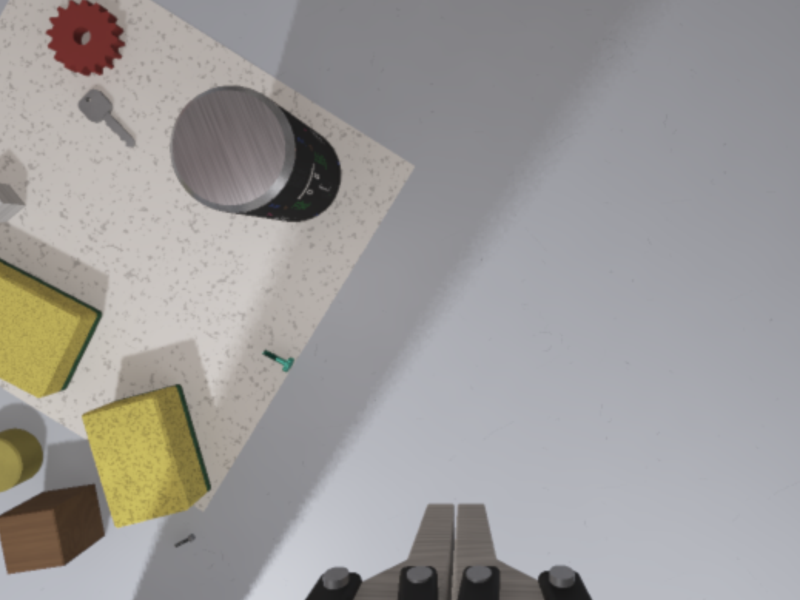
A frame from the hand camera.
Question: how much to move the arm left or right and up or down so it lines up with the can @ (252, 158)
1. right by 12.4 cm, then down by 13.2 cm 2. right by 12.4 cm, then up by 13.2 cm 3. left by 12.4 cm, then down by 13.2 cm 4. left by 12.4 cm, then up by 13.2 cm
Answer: 4.

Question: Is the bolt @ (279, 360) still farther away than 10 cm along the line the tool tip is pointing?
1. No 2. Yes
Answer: 2.

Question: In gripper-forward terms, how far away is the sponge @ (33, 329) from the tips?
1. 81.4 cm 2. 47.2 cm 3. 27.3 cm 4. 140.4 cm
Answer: 3.

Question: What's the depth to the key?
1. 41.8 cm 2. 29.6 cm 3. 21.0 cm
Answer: 1.

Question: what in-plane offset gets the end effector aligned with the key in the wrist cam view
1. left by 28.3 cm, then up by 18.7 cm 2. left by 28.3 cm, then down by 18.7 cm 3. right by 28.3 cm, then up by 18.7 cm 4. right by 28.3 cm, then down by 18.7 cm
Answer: 1.

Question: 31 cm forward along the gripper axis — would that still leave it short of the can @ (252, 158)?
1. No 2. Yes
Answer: 1.

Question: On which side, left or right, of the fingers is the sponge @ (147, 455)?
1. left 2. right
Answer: 1.

